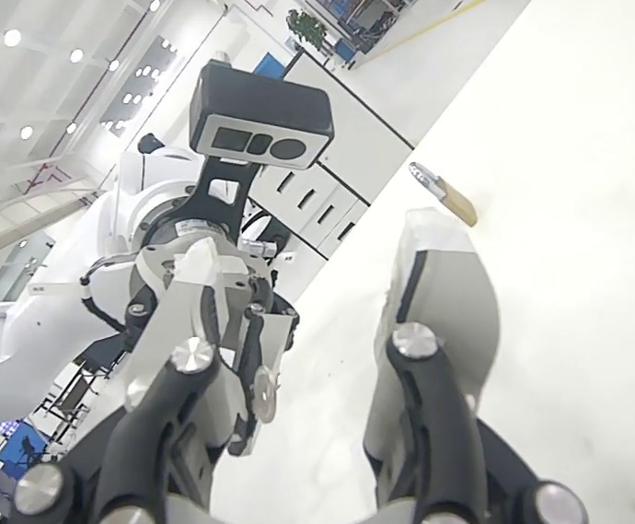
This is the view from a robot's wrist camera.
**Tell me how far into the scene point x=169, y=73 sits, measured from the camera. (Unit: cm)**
565.9

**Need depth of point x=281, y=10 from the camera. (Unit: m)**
5.448

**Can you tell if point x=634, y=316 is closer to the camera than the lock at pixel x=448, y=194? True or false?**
True

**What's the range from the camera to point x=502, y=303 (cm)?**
27.7

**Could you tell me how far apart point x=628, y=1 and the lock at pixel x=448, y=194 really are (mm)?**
217

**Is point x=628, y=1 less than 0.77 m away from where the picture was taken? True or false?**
True

